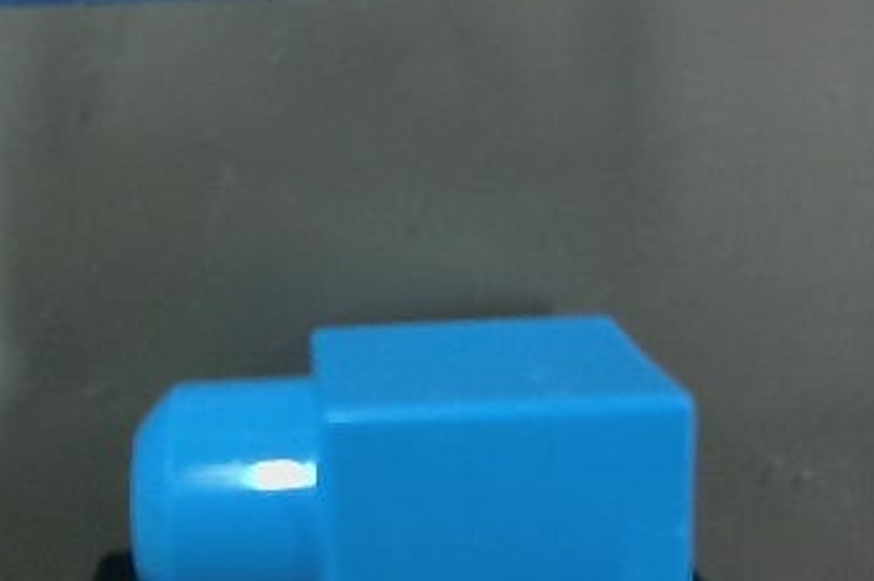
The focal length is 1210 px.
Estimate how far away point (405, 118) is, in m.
0.149
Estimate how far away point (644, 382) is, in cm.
12.6
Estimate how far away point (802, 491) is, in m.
0.167
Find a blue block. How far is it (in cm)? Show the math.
Location: (468, 499)
Endpoints: (138, 555), (691, 555)
Size in pixels = 691 - 138 = 553 px
Real size ≈ 5.8 cm
Depth = focal length · real size / size in pixels = 1210 · 5.8 / 553 = 12.7 cm
